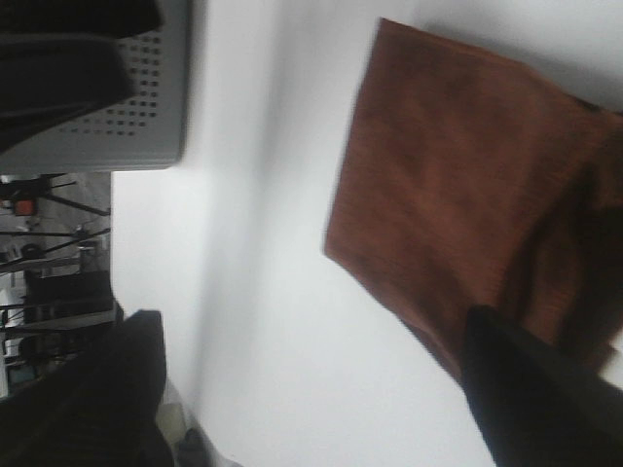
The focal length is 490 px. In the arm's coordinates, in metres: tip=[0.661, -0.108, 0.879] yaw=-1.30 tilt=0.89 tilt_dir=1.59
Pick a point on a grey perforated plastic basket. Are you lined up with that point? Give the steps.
Grey perforated plastic basket: pixel (137, 133)
Where the gripper would land, going straight down: (539, 261)
Error right in the picture ≈ -0.362 m
Error up in the picture ≈ 0.051 m
Picture right, in the arm's axes = (cos(yaw), sin(yaw)) = (cos(-1.30), sin(-1.30)) = (0.267, -0.964)
Picture up, in the arm's axes = (-sin(yaw), cos(yaw)) = (0.964, 0.267)
Move = error right × picture right + error up × picture up = -0.362 × (0.267, -0.964) + 0.051 × (0.964, 0.267) = (-0.047, 0.363) m
Target = tip + move = (0.661, -0.108) + (-0.047, 0.363) = (0.614, 0.255) m
Distance to move = √((-0.047)² + 0.363²) = 0.366 m
Lined up (within 0.02 m)? 0.366 ≥ 0.02, so no
